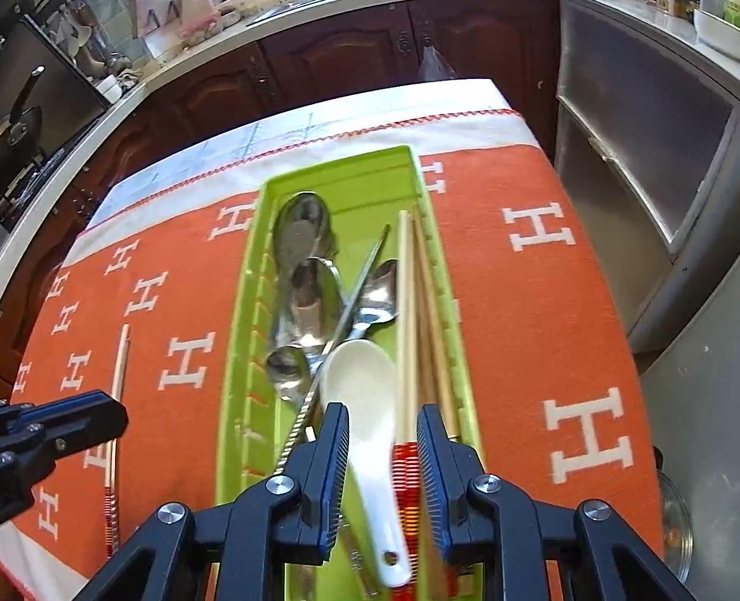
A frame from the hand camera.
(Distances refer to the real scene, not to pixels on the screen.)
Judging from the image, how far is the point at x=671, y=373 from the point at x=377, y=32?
38.9 in
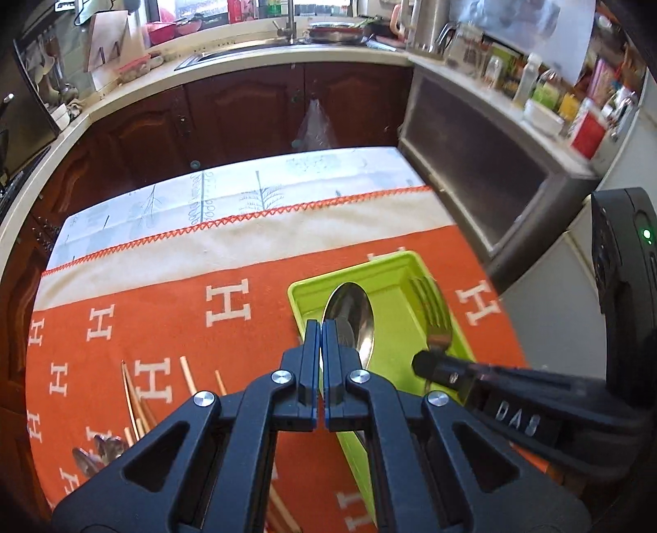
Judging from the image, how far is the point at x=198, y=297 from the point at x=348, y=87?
31.5 in
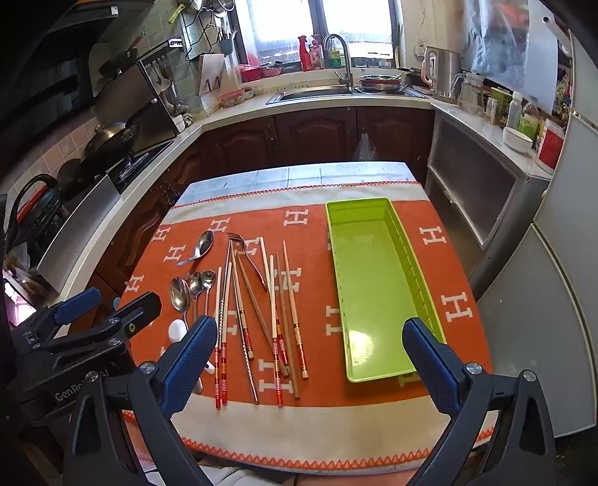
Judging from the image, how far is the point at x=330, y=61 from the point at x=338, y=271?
58.2 in
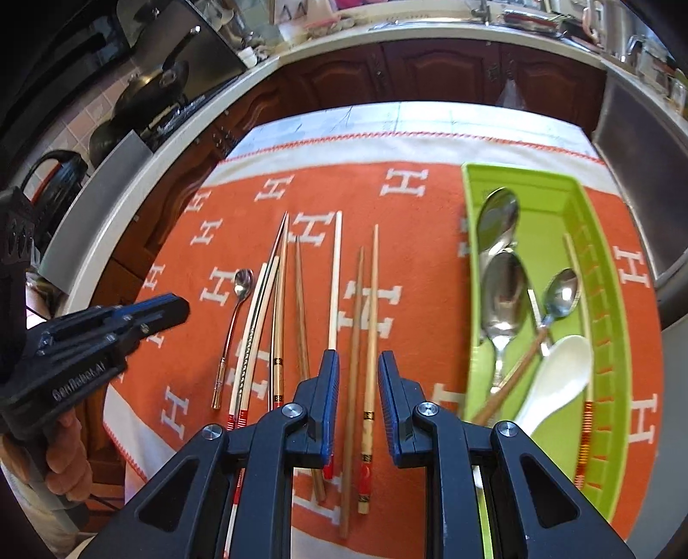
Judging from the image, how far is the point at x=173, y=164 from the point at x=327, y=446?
23.7 in
